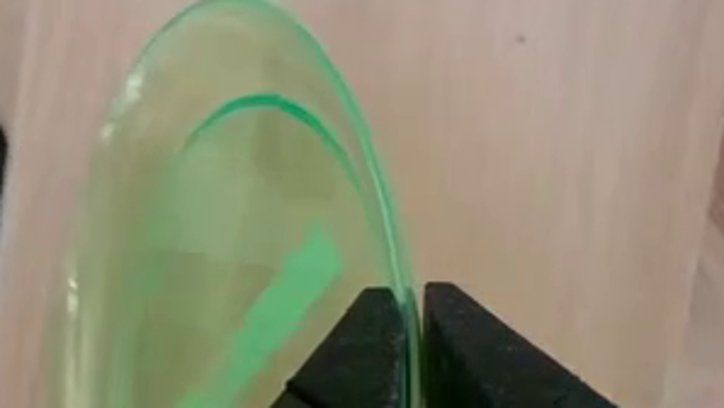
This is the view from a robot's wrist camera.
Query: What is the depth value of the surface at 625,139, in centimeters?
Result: 16.4
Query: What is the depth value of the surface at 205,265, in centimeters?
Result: 19.2
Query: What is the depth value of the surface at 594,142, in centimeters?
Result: 16.6
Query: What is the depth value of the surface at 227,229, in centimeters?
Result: 19.1
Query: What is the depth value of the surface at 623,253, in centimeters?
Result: 16.4
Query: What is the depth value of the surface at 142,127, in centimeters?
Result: 20.7
